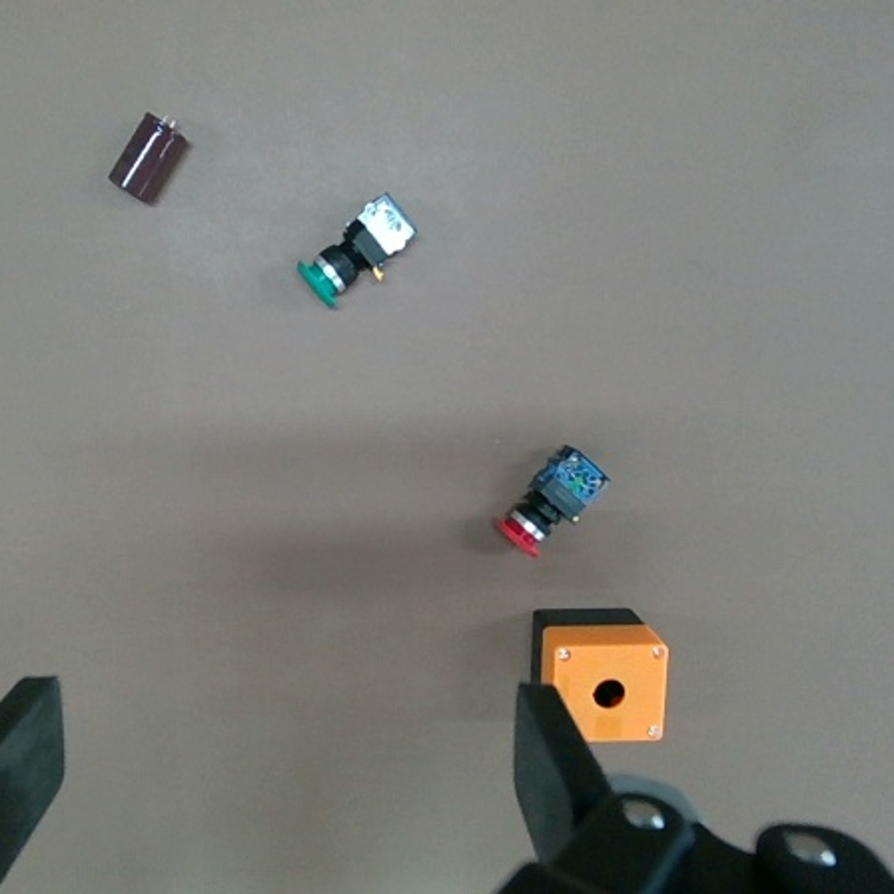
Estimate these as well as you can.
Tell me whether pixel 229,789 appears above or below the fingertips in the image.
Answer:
Below
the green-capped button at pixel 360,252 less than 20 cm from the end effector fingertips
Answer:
No
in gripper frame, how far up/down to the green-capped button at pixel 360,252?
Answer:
12.8 cm up
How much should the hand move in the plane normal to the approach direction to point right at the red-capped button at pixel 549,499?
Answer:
15.7 cm right / 4.1 cm down
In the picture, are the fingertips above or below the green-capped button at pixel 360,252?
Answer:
Below
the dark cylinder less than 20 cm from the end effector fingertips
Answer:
No
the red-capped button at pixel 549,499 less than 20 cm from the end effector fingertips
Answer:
No
